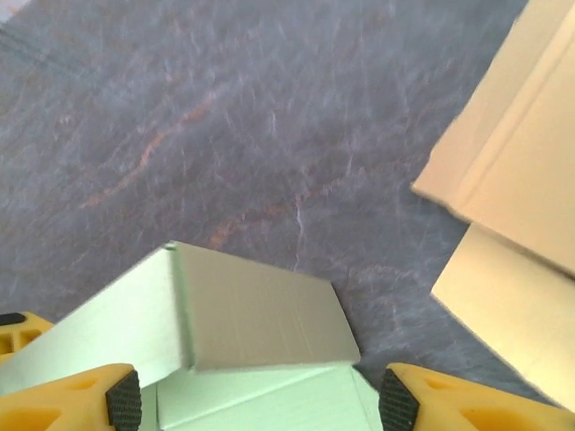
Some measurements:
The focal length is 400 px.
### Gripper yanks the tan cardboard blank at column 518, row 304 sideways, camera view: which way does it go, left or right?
left

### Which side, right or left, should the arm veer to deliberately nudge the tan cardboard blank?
right

